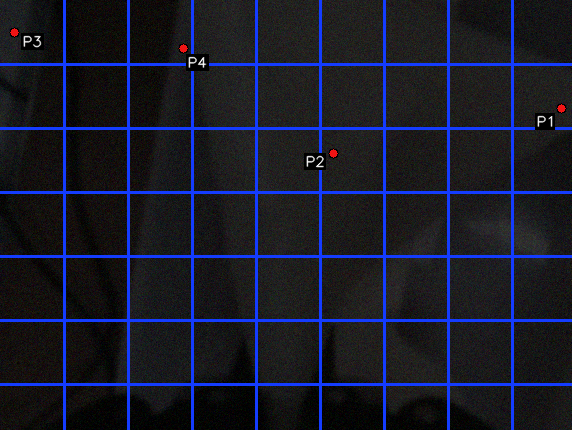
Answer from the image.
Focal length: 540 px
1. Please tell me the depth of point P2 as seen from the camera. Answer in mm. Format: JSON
{"result_mm": 127}
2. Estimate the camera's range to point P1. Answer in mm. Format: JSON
{"result_mm": 151}
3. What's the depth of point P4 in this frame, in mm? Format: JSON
{"result_mm": 195}
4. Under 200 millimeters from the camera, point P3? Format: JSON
{"result": false}
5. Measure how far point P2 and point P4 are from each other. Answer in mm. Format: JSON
{"result_mm": 95}
